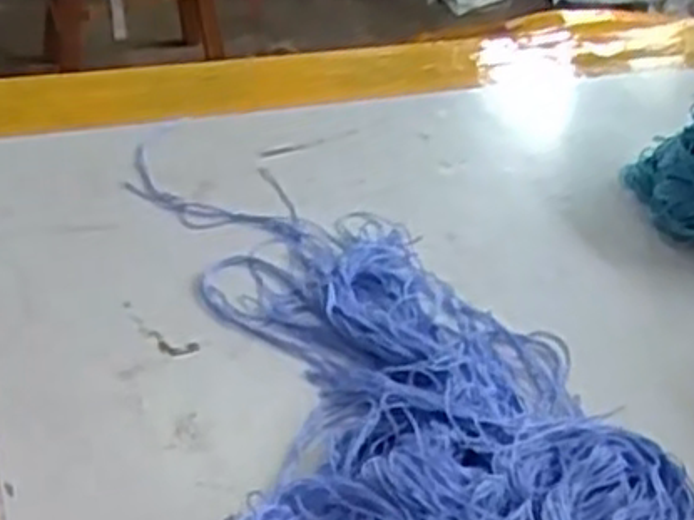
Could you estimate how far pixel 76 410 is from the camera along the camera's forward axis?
1.698ft

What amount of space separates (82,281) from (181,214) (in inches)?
3.39

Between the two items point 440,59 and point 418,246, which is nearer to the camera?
point 418,246

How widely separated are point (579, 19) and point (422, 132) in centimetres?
26.6

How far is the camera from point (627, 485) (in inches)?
18.70

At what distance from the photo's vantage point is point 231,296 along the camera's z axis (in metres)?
0.587

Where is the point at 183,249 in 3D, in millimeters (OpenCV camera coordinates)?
(-97, -6, 622)

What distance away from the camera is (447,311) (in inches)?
22.78

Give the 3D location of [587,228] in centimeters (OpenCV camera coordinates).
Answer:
(15.8, -2.1, 68.4)

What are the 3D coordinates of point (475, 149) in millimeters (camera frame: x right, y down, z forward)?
(92, -79, 750)

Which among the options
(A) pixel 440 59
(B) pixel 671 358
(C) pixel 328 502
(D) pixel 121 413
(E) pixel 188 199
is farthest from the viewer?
(A) pixel 440 59

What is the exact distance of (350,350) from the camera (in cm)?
55.7

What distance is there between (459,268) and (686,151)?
170 mm

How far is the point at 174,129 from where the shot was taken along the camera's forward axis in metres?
0.730

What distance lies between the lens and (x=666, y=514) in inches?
18.69

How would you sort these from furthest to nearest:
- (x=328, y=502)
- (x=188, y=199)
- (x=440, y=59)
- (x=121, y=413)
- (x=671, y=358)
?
(x=440, y=59) > (x=188, y=199) > (x=671, y=358) > (x=121, y=413) > (x=328, y=502)

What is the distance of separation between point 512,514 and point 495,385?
9.5 cm

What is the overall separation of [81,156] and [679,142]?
388 mm

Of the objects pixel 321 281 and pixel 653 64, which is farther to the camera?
pixel 653 64

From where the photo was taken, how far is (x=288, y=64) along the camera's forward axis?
0.807m

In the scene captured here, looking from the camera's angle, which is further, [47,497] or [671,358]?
[671,358]

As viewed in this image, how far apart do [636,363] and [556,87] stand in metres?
0.317

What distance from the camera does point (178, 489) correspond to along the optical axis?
18.98 inches
